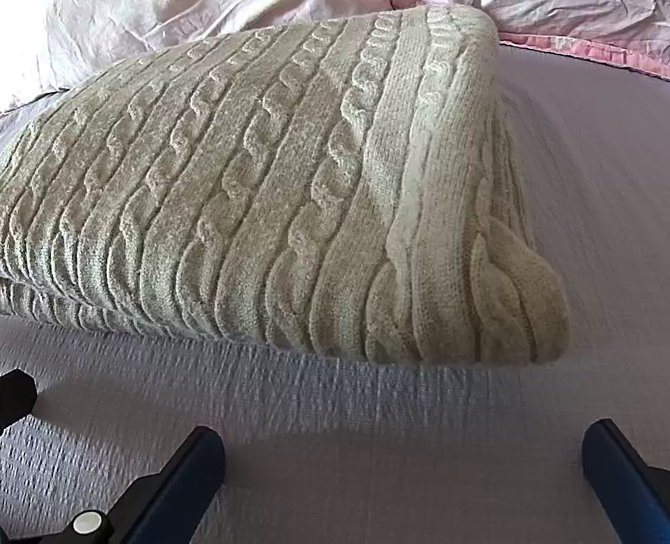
Q1. How far does the surface at [389, 126] lie from the point of view of this shot? Roughly is fine.
A1. 12 centimeters

Q2. Which is nearer to us in this shot, the surface at [332, 379] or the surface at [469, 515]?
A2. the surface at [469, 515]

Q3. Looking at this photo, what's the depth of the sweater at [265, 202]? Roughly is fine.
A3. 11 centimeters

Q4. How far back from the lens is the surface at [565, 133]? Roughly is fine.
A4. 19 centimeters

Q5. From the camera, how far is the surface at [168, 432]? Roughly is fine.
A5. 11 centimeters

Q6. Checking: how far is the surface at [140, 215] from my camera right now? Roughly is fine.
A6. 11 centimeters

